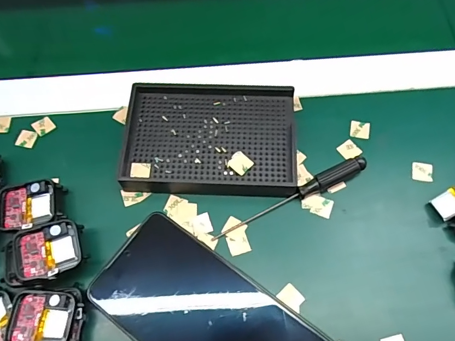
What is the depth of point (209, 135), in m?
0.305
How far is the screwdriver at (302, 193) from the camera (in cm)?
29.5
